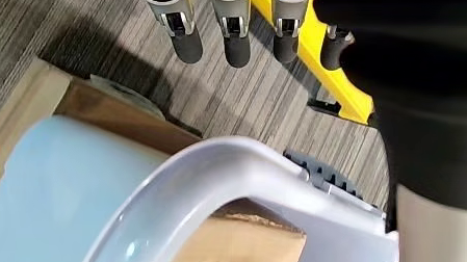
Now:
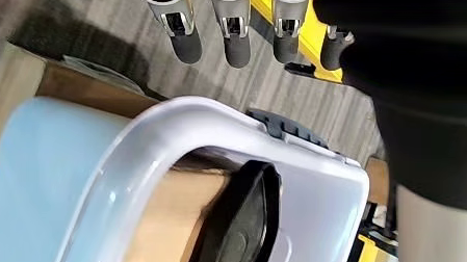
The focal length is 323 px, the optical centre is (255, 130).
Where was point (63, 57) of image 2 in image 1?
[90, 76]
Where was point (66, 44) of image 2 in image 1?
[94, 63]
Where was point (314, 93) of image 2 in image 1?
[334, 131]
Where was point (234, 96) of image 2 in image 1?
[254, 128]
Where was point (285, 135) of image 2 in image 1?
[327, 186]
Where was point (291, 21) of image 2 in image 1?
on the gripper
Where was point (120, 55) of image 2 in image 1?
[146, 79]
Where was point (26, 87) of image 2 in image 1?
[47, 104]
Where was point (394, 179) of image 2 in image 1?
on the gripper
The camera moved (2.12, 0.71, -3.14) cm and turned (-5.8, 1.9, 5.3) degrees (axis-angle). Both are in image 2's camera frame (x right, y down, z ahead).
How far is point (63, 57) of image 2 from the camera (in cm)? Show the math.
Match in image 1: (90, 76)
Lens distortion: small
Without the rotation = (90, 76) rotated by (5.8, -1.9, -5.3) degrees = (67, 57)
Parallax in x = 67 - 63 = 4 px, too small to triangulate
Depth by eye ~ 57.5 cm
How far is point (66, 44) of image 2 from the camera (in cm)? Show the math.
Match in image 1: (94, 63)
Lens distortion: small
Without the rotation = (94, 63) rotated by (5.8, -1.9, -5.3) degrees = (69, 43)
Parallax in x = 69 - 66 = 3 px, too small to triangulate
Depth by eye ~ 58.3 cm
